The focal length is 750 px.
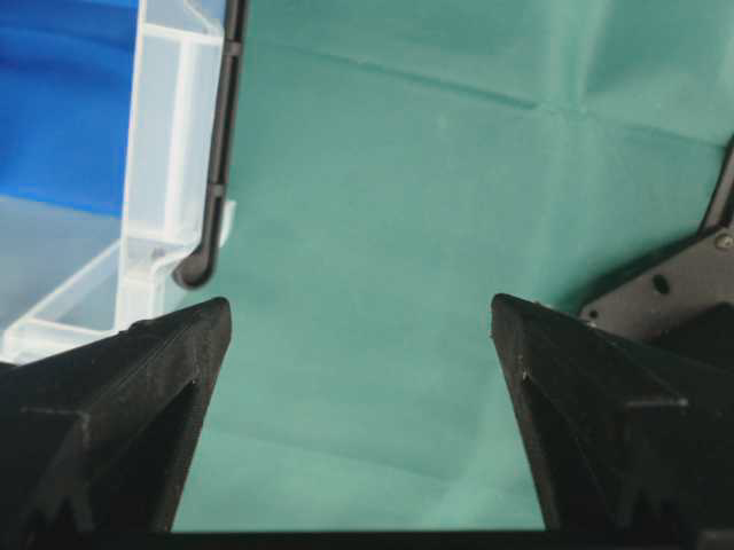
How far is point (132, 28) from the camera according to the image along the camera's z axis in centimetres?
38.4

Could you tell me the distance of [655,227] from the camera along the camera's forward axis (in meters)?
0.417

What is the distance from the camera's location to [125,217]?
26.6 cm

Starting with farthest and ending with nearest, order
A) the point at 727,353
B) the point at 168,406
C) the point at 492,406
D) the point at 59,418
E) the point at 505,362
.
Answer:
the point at 492,406, the point at 727,353, the point at 505,362, the point at 168,406, the point at 59,418

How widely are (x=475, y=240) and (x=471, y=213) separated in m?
0.016

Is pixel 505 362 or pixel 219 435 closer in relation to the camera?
pixel 505 362

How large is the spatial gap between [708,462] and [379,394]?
15.07 inches

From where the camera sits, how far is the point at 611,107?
40.0 centimetres

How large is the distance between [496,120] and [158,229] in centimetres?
21.2

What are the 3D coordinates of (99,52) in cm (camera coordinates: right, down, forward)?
(-13.6, -12.2, 38.6)

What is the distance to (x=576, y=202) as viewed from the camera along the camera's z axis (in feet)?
1.365

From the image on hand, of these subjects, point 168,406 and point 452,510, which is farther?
point 452,510

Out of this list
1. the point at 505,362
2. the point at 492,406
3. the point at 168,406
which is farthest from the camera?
the point at 492,406

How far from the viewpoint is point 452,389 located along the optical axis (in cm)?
45.5

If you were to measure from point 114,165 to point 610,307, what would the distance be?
11.15 inches

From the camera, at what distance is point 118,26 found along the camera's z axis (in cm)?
38.3

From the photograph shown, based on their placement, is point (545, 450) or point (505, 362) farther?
point (505, 362)

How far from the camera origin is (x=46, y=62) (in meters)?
0.388

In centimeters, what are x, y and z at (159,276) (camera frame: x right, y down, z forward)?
(-7.6, -0.4, 28.1)

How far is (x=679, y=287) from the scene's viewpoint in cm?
40.2

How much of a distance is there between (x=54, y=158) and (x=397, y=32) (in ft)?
0.645

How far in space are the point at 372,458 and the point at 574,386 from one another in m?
0.370

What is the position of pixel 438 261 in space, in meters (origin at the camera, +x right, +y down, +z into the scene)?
(0.044, -0.014, 0.431)
